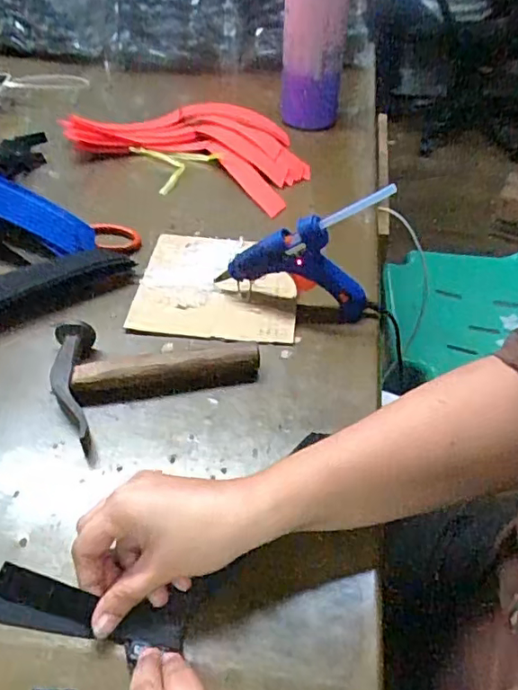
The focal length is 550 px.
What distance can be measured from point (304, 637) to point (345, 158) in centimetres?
83.6

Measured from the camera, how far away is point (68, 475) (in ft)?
1.290

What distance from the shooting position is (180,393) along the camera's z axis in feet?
1.485

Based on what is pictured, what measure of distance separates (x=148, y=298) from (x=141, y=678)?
1.106 ft

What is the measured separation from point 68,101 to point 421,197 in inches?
61.53

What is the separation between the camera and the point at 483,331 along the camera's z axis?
99.4cm

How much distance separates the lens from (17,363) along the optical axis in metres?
0.473

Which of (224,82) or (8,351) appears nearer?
(8,351)

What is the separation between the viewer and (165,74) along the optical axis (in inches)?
40.30

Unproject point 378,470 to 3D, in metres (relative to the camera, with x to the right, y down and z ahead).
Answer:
(0.075, 0.079, 0.343)

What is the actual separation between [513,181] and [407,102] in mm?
506

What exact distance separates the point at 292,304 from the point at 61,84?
0.612m

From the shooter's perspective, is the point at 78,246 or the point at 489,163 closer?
the point at 78,246

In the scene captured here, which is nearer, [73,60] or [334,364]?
[334,364]

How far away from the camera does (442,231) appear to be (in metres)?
2.028

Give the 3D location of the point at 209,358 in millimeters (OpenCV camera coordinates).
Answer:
(-41, 12, 454)

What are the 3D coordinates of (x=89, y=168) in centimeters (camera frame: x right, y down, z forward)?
(-22.4, -23.3, 72.0)

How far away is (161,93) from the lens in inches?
41.17

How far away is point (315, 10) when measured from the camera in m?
0.771

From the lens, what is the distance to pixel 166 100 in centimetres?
106.2

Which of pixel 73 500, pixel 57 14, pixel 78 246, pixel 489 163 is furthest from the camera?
pixel 489 163

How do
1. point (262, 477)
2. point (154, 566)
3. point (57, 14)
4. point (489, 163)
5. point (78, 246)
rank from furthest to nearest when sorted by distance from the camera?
point (489, 163) → point (57, 14) → point (78, 246) → point (262, 477) → point (154, 566)

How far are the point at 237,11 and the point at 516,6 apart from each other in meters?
1.389
